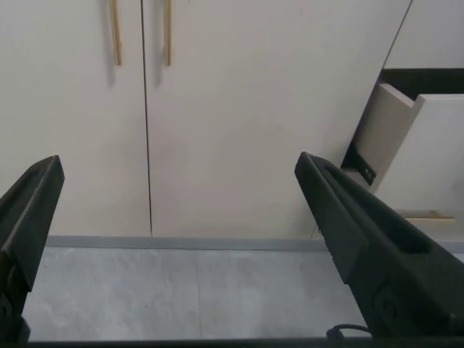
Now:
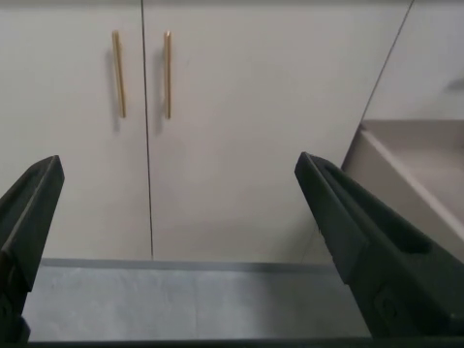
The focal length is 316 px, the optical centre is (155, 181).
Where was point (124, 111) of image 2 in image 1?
[119, 60]
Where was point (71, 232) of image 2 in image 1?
[63, 204]
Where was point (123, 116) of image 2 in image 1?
[118, 64]
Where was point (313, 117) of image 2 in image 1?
[326, 67]
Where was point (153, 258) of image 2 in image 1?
[152, 234]
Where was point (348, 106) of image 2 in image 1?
[365, 53]
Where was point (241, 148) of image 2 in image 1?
[247, 105]
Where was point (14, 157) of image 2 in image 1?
[0, 117]
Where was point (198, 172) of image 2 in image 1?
[200, 133]
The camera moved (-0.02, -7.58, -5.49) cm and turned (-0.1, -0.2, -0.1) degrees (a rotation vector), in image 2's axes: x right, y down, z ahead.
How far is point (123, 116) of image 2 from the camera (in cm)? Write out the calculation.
Same point in image 1: (118, 64)
Lens distortion: small
Corrected for the turn = (118, 64) rotated by (0.1, 0.2, 0.1) degrees = (119, 63)
Parallax in y = 63 - 116 = -53 px
Pixels from centre = 63 - 181 = -118 px
Depth = (focal length * move down - pixels from centre * move ahead) / parallax = (316 * (-7.58) - (-118) * (-5.49)) / (-53) = (-2395.28 - 647.82) / (-53) = -3043.1 / (-53) = 57.4 cm
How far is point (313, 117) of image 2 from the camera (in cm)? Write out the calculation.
Same point in image 1: (326, 67)
Lens distortion: small
Corrected for the turn = (326, 67) rotated by (0.1, 0.2, 0.1) degrees = (328, 66)
Parallax in y = 66 - 117 = -51 px
Pixels from centre = 66 - 181 = -115 px
Depth = (focal length * move down - pixels from centre * move ahead) / parallax = (316 * (-7.58) - (-115) * (-5.49)) / (-51) = (-2395.28 - 631.35) / (-51) = -3026.63 / (-51) = 59.3 cm
